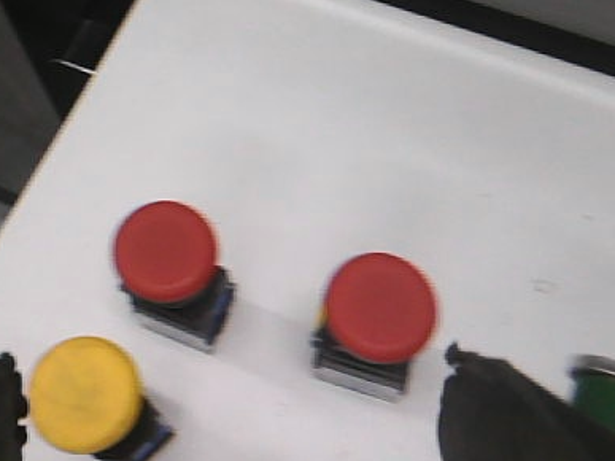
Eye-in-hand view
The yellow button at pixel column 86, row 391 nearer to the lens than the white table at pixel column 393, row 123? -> yep
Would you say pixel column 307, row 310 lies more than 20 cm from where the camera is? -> yep
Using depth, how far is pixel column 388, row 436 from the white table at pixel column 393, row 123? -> 14.8 cm
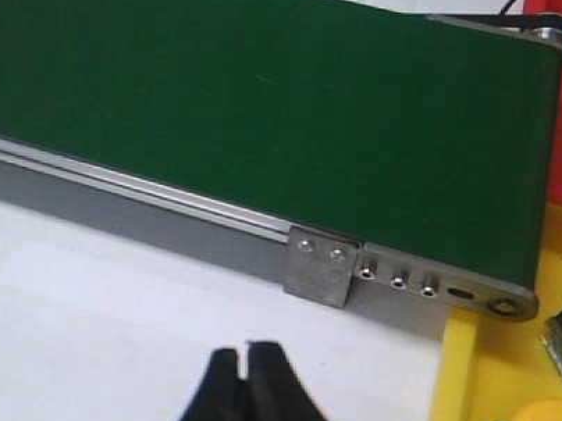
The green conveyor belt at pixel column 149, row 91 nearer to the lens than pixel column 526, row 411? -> nope
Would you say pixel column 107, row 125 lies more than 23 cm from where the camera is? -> yep
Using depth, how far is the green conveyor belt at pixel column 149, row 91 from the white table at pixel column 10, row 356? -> 15.6 cm
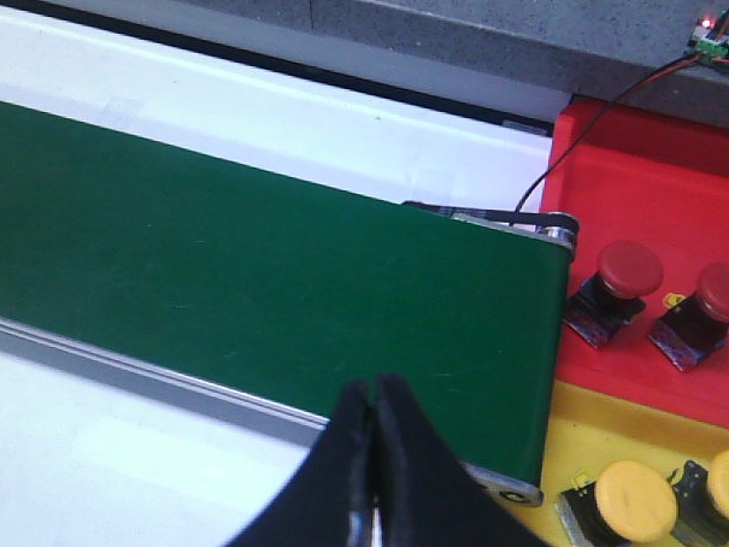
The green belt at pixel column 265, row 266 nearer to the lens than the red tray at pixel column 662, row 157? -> yep
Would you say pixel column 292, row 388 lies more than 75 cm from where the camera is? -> nope
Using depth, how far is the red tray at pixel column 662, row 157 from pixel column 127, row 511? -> 46.8 cm
